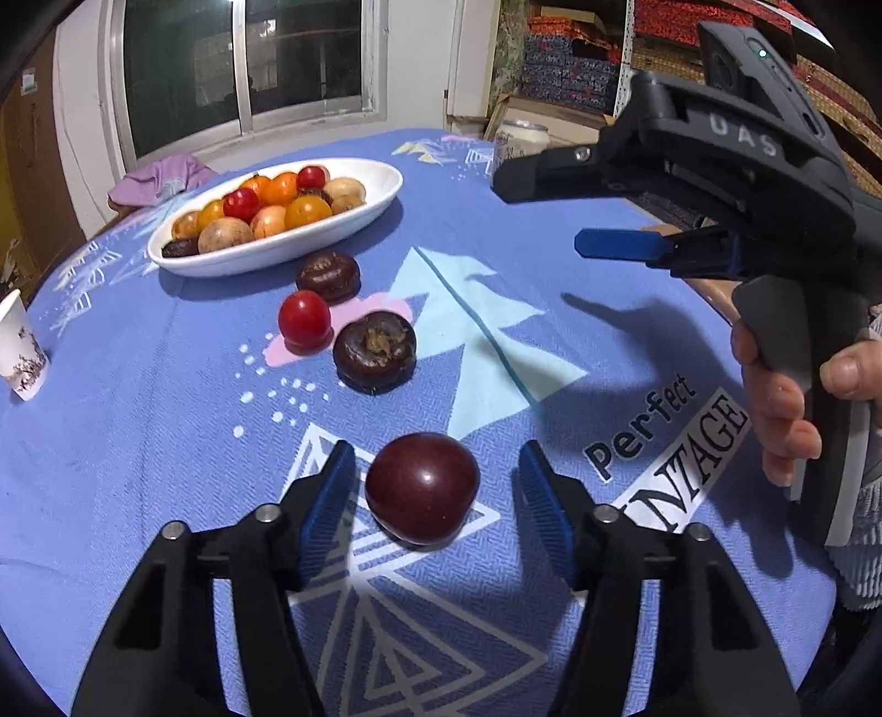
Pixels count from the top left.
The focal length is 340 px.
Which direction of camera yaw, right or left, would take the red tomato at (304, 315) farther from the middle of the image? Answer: Right.
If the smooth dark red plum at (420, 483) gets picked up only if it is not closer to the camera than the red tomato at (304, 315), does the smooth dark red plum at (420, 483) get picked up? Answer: No.
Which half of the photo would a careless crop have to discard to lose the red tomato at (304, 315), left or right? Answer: Left.
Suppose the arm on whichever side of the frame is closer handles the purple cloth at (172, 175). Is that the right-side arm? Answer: No.
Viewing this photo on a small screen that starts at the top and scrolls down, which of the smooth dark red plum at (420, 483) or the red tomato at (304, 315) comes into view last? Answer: The smooth dark red plum.
